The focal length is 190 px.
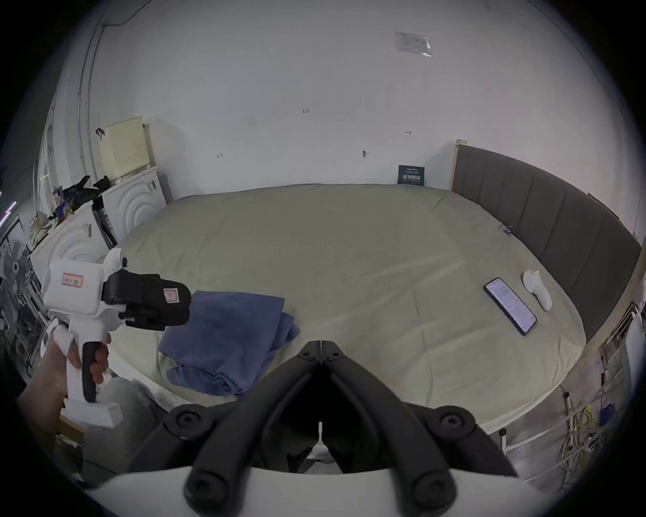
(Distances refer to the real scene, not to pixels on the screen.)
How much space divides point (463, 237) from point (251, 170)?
1246mm

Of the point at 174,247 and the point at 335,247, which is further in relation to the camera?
the point at 174,247

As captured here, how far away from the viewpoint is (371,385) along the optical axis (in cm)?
6.4

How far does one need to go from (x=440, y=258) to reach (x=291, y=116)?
3.608ft

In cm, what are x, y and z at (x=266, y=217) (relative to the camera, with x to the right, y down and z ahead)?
(-21.9, -16.1, 71.6)

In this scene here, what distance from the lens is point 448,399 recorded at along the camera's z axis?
193 mm

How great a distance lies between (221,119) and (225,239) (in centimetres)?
98.7

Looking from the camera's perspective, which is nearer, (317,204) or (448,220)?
(448,220)

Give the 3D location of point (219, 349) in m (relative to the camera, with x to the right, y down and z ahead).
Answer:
(-0.173, 0.152, 0.266)

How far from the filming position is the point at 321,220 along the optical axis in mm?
663

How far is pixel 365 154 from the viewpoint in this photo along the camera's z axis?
1032 mm

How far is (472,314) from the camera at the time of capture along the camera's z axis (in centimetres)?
30.4

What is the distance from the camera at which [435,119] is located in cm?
82.2

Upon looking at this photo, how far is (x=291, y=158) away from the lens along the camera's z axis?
3.555 ft

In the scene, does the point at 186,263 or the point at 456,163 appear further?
the point at 456,163

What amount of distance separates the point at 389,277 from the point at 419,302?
0.299ft

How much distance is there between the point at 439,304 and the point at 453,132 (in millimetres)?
1158

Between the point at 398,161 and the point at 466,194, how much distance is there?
453 millimetres

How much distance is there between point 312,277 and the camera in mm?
428

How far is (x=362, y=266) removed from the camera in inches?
17.67

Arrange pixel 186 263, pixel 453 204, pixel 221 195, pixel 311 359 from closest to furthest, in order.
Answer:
1. pixel 311 359
2. pixel 186 263
3. pixel 453 204
4. pixel 221 195

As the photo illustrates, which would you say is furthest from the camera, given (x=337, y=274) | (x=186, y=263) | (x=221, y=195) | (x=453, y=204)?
(x=221, y=195)

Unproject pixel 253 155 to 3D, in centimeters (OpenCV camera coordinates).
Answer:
(-45.4, -67.7, 108.7)
